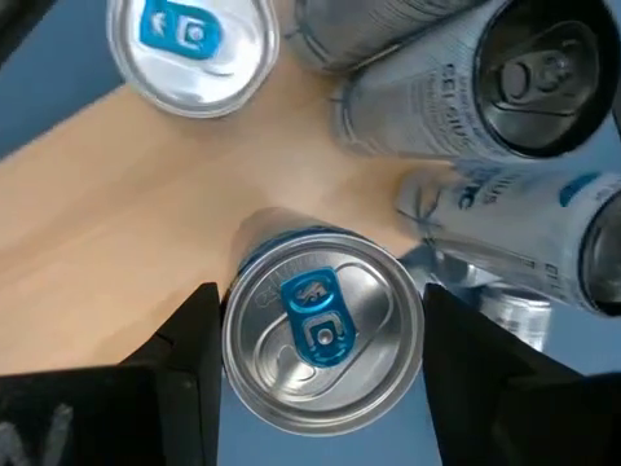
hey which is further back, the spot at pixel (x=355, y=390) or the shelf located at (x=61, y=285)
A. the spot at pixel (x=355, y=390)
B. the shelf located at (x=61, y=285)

B

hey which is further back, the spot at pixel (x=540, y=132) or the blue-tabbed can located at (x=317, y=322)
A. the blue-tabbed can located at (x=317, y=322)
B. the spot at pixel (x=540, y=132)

B

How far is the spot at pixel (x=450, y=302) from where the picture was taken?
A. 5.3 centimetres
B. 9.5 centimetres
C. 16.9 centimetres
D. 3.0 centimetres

B

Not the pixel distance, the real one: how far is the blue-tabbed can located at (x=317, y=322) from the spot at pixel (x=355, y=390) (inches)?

0.8 inches

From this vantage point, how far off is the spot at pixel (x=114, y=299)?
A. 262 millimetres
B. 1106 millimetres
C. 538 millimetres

A

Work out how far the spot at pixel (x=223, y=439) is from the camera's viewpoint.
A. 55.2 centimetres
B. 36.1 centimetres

B

